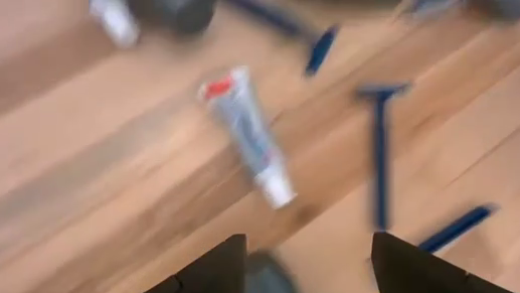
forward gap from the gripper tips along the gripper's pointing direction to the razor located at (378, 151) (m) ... 0.15
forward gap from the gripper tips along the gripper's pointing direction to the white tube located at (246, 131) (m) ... 0.12
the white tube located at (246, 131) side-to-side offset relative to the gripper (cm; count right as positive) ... -4
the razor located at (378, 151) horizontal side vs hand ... right
